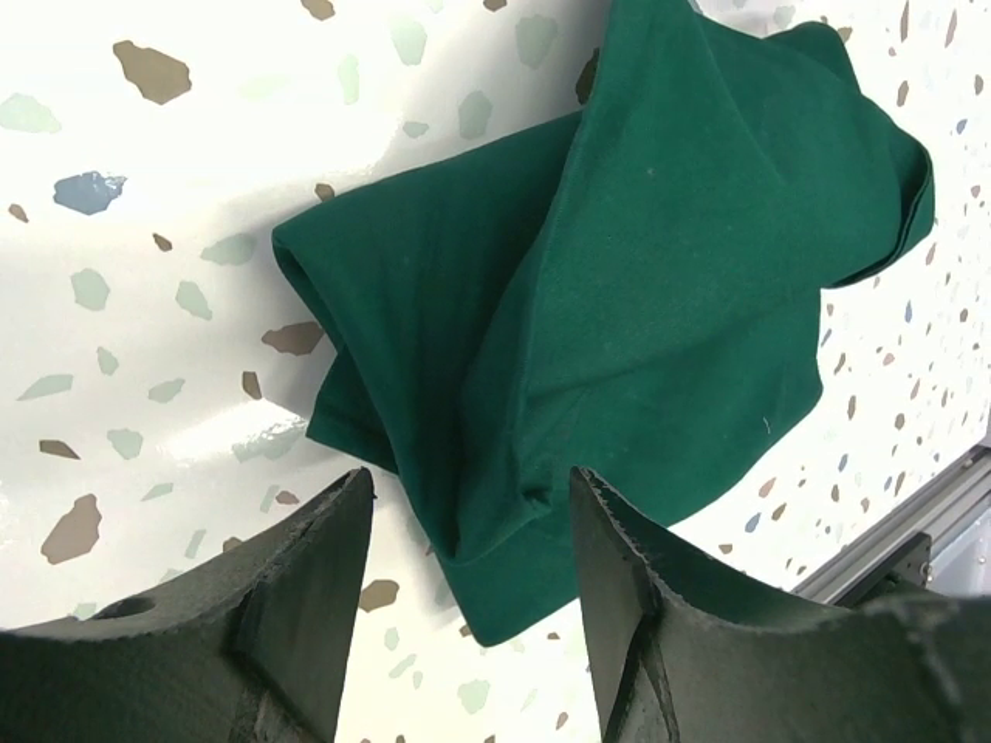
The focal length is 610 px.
Question: In gripper-forward terms, how far away is the green cloth near (586,290) from the tips? Tell me briefly.
Answer: 7.6 centimeters or so.

Question: Operator check: the green cloth near (586,290) left or right of TCP? Tell me briefly.
Answer: Right.

